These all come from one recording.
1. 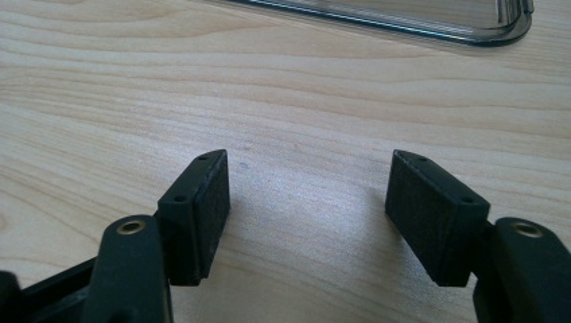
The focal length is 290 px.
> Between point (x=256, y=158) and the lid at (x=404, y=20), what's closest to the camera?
point (x=256, y=158)
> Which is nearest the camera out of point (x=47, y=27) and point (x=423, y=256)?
point (x=423, y=256)
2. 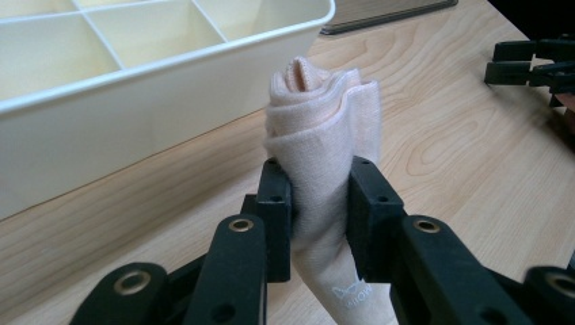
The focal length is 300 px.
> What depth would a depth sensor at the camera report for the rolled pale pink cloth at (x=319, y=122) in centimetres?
8.7 cm
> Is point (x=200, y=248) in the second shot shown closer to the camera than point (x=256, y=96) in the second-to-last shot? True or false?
false
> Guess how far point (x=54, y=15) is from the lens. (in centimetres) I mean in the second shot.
13.2 cm
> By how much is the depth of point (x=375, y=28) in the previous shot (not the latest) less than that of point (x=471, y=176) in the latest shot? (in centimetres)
10.2 cm
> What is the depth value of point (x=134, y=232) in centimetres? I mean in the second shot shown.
14.9 cm
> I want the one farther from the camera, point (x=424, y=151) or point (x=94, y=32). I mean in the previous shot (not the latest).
point (x=94, y=32)
